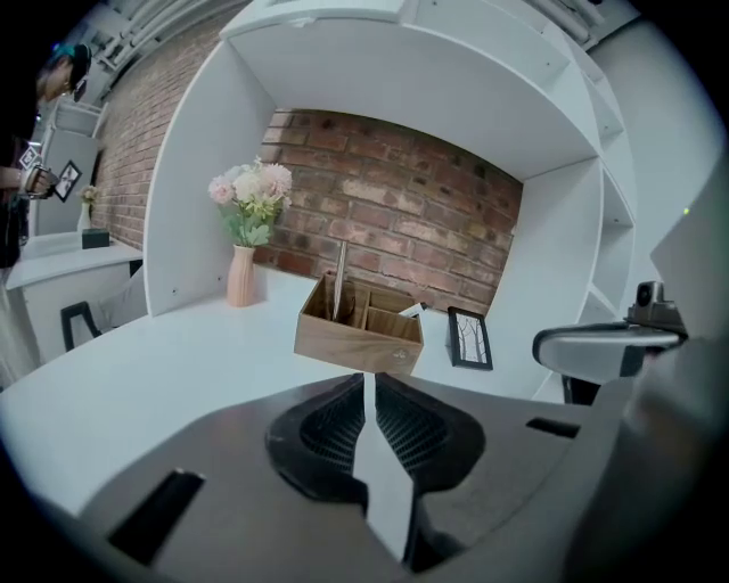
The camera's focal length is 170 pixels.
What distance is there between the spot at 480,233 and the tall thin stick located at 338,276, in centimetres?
About 44 centimetres.
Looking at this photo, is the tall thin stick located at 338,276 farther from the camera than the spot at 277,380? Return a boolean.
True
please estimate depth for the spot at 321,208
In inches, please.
Estimated at 17 inches.
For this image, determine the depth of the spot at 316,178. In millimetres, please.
It's about 408 millimetres away.
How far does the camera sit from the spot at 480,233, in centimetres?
Close to 44 centimetres.
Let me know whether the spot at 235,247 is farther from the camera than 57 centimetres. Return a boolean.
False
